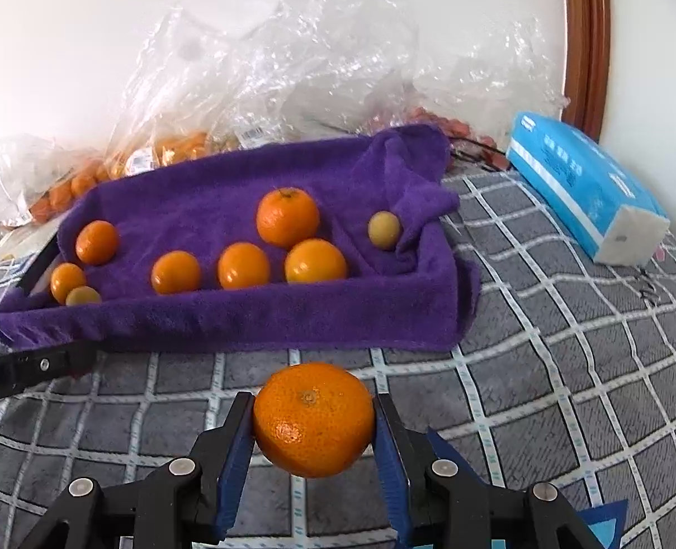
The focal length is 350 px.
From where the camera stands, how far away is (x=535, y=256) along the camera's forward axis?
0.208 m

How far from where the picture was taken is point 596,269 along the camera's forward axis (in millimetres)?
200

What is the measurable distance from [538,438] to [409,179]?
7.17 inches

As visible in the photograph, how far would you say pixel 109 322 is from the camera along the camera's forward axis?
0.164 meters

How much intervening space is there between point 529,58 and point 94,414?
0.530 m

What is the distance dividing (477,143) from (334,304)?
0.281 m

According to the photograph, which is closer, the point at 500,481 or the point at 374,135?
the point at 500,481

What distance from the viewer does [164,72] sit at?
0.338m

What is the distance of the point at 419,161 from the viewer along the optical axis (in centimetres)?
30.1

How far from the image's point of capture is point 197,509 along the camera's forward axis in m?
0.058

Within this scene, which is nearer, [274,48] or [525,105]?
[274,48]

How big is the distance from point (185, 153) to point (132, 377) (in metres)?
0.293

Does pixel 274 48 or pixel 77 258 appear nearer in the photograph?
pixel 77 258

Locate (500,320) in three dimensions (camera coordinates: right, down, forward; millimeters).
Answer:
(88, 22, 170)

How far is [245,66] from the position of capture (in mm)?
348

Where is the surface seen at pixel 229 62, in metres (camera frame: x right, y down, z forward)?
(-0.126, -0.267, 0.352)

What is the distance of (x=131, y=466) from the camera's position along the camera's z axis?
12.5cm

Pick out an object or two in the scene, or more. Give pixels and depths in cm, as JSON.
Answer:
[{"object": "blue tissue pack", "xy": [585, 186], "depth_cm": 20.1}]
